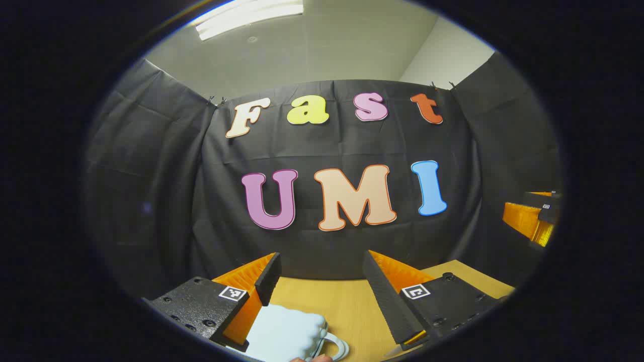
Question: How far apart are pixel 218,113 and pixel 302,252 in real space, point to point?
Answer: Roughly 111.5 cm in a straight line.

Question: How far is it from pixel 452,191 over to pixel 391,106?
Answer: My estimate is 59.4 cm.

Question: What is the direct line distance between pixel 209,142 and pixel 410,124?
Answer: It's about 115.5 cm.

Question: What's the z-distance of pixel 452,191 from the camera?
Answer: Maybe 60.0 cm.

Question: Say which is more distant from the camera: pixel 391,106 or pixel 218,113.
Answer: Pixel 218,113.

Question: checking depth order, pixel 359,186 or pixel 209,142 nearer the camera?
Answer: That's pixel 359,186.

